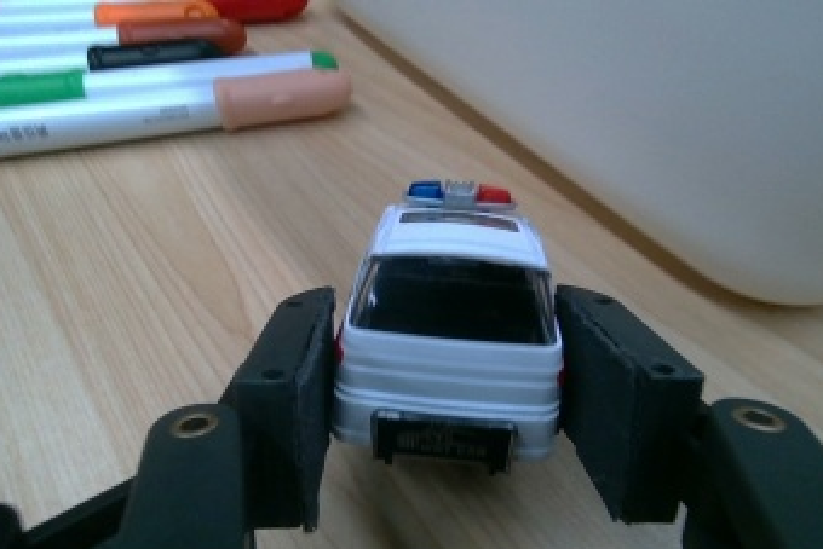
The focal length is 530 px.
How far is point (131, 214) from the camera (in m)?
0.16
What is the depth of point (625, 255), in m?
0.16
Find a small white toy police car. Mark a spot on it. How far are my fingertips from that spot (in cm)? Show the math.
Where the fingertips would meet: pixel (442, 321), depth ≈ 11.2 cm
Small white toy police car: pixel (449, 342), depth ≈ 8.1 cm
Ahead = object depth - fingertip depth = 8.1 - 11.2 = -3.1 cm
Right of the fingertips ≈ -0.2 cm
Down from the fingertips ≈ 0.1 cm
Distance = sqrt(ahead^2 + right^2 + down^2) = sqrt((-3.1)^2 + (-0.2)^2 + 0.1^2) = 3.1 cm
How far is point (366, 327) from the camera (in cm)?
8.3
